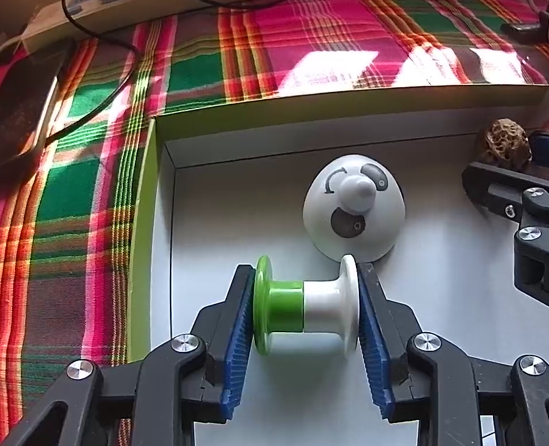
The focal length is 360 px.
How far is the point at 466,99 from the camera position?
14.4 centimetres

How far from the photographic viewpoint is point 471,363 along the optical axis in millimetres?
72

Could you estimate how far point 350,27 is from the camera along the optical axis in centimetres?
22.9

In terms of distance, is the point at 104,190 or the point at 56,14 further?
the point at 56,14

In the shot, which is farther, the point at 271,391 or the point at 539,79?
the point at 539,79

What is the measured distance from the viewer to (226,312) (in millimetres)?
93

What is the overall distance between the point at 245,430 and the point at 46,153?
7.41 inches

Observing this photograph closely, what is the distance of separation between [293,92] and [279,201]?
0.07 m

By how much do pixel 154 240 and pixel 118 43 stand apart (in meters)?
0.21

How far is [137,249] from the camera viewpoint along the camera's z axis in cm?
11.1

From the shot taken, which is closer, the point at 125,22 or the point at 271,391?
the point at 271,391

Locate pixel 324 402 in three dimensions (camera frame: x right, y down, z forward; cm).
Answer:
(1.6, 6.3, 11.2)

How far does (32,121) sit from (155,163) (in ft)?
0.41

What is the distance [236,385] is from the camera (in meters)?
0.08

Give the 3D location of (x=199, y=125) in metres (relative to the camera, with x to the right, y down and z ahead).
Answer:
(-0.032, -0.041, 0.145)

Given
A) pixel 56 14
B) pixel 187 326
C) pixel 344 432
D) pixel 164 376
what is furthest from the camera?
pixel 56 14

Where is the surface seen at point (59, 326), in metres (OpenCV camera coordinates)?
(-0.095, 0.048, 0.132)

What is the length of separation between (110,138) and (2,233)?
8.5cm

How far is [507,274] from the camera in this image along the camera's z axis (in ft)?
0.42

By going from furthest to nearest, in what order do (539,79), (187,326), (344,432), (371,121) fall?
1. (539,79)
2. (371,121)
3. (187,326)
4. (344,432)

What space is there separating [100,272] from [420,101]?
0.535 ft

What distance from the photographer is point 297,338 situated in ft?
0.41

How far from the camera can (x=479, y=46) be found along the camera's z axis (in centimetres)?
21.7
